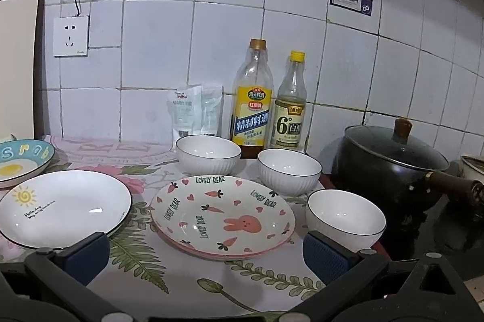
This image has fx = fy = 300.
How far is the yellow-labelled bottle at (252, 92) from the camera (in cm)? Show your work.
Actual size ≈ 26.1 cm
Endpoints: (248, 158), (257, 39)
Size in the image = sqrt((257 - 248)^2 + (158 - 39)^2) = 119 px
Depth = focal length * actual size / size in the image = 300 * 26.1 / 119 = 65.8 cm
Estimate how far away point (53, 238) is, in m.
0.361
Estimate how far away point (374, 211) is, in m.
0.388
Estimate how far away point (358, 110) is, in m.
0.695
